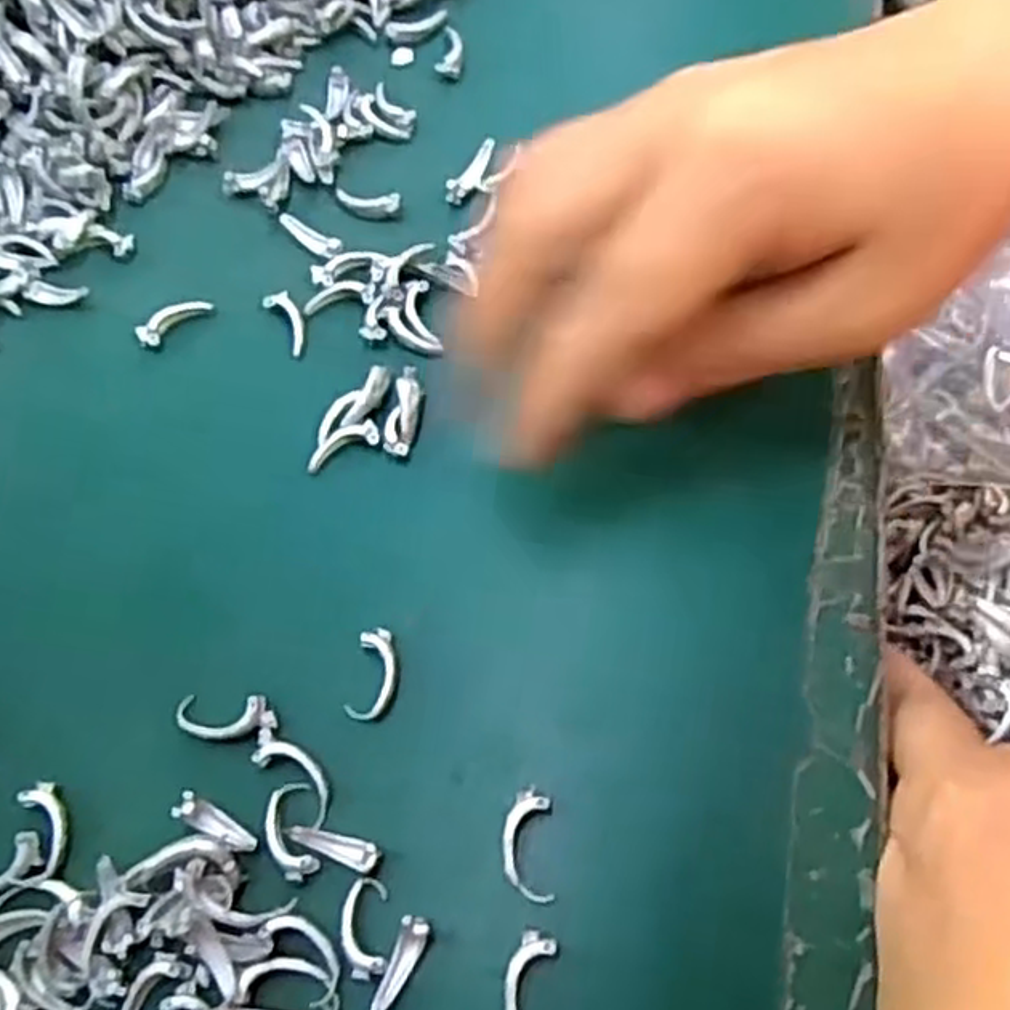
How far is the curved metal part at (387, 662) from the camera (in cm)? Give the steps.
Edge pixels: (385, 628), (366, 724)
Real size: about 2.3 cm
Size in the image = sqrt((385 - 366)^2 + (724 - 628)^2) = 98 px
Focal length: about 1060 px
Distance from the camera = focal length * real size / size in the image = 1060 * 2.3 / 98 = 24.9 cm
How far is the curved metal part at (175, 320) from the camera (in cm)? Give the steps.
Edge pixels: (139, 345), (209, 302)
Real size: about 2.2 cm
Size in the image = sqrt((209 - 139)^2 + (345 - 302)^2) = 82 px
Distance from the camera = focal length * real size / size in the image = 1060 * 2.2 / 82 = 28.4 cm
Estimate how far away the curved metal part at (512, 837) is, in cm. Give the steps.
Edge pixels: (528, 789), (529, 903)
Real size: about 2.5 cm
Size in the image = sqrt((529 - 528)^2 + (903 - 789)^2) = 114 px
Distance from the camera = focal length * real size / size in the image = 1060 * 2.5 / 114 = 23.2 cm
